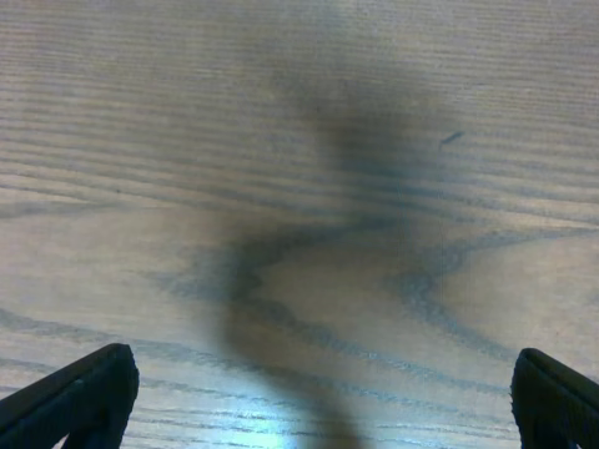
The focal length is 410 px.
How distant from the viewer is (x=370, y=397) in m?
0.189

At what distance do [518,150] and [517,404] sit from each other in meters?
0.158

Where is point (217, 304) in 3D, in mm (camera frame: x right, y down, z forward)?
(-40, 40, 204)

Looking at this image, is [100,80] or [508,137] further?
[100,80]

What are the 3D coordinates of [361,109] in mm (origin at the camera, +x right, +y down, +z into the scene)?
(34, -63, 220)

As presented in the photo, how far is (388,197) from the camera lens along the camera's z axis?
0.684 feet

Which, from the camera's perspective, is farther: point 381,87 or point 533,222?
point 381,87

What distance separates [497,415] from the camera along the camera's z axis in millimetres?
183

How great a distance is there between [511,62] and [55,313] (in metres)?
0.277

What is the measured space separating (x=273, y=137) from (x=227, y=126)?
0.026 meters

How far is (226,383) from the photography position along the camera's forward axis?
7.71 inches

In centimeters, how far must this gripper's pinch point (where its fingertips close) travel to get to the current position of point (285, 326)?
10.6

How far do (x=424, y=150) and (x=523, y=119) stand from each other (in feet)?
0.187

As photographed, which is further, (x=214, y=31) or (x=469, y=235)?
(x=214, y=31)

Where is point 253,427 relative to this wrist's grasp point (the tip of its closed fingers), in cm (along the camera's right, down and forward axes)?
(-2.5, 6.1, 9.6)

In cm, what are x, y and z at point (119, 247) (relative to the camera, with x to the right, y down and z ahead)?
(-9.3, 1.2, 21.4)

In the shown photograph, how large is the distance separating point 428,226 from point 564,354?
0.088 metres

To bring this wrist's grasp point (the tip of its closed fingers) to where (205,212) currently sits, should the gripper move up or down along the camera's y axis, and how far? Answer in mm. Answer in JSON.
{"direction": "up", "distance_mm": 40}

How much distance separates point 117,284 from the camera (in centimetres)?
21.0

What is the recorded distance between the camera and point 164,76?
0.767ft

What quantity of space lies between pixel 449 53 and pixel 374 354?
6.66 inches

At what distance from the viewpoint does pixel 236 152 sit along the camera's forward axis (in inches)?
8.67

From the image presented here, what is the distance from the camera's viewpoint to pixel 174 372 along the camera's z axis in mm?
199

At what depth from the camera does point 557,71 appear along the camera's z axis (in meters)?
0.216

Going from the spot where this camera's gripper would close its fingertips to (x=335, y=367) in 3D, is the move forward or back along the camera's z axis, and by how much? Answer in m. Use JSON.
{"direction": "forward", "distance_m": 0.098}
